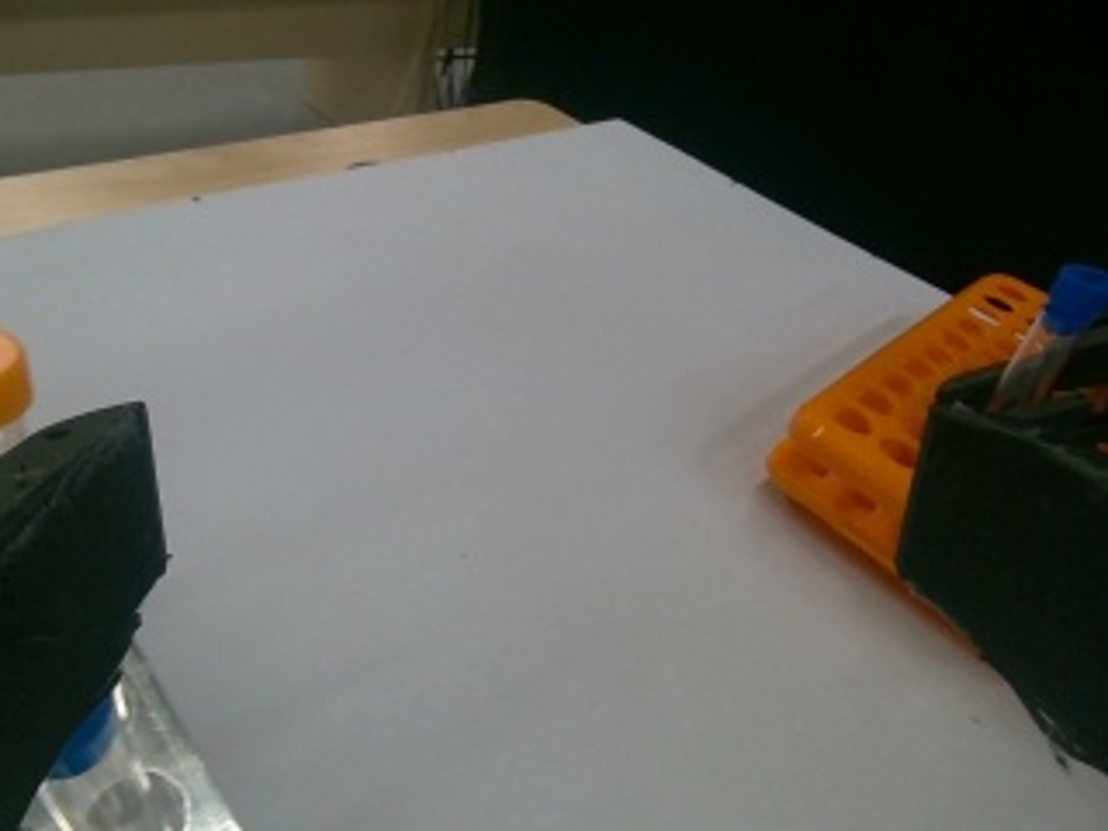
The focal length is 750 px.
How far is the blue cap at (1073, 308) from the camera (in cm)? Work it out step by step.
Physical span: about 2.3 cm
Endpoints: (1061, 334), (1094, 269)
Span in pixels = sqrt((1094 - 1061)^2 + (334 - 269)^2) = 73 px
Distance = focal length * physical span / span in pixels = 750 * 2.3 / 73 = 23.6 cm
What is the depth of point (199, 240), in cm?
41.2
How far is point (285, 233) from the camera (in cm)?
43.3
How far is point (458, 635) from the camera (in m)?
0.257
